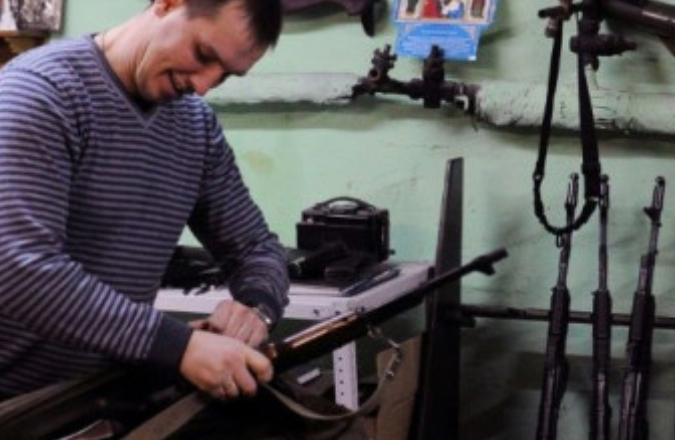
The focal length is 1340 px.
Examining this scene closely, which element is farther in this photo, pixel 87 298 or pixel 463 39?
pixel 463 39

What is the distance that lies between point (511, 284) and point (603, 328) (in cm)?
39

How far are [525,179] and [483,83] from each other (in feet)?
0.83

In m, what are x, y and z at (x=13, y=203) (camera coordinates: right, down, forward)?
(-0.40, -0.02, 1.71)

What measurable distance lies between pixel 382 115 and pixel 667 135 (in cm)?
70

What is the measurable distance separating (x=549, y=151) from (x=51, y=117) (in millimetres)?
1652

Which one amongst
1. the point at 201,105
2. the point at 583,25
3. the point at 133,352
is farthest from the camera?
the point at 583,25

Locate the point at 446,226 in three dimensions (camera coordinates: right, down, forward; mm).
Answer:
(236, 13, 2890)

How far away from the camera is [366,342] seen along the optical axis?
336 centimetres

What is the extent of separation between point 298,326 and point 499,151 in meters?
0.64

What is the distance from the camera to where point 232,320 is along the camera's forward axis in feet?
6.25

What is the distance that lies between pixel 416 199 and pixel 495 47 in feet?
1.37

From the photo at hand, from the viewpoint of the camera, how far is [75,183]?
1.83 meters

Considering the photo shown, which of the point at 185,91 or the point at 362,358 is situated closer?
the point at 185,91

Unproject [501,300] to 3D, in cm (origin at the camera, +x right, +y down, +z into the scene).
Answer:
(39, 19, 323)

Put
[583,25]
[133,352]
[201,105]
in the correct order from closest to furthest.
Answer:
[133,352] → [201,105] → [583,25]

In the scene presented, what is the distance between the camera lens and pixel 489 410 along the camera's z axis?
3261 millimetres

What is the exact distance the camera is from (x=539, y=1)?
3.15 meters

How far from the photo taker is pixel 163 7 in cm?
185

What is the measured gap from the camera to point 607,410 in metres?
2.89

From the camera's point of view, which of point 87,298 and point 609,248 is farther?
point 609,248

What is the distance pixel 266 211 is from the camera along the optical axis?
338 cm

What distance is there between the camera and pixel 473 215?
3.24 metres
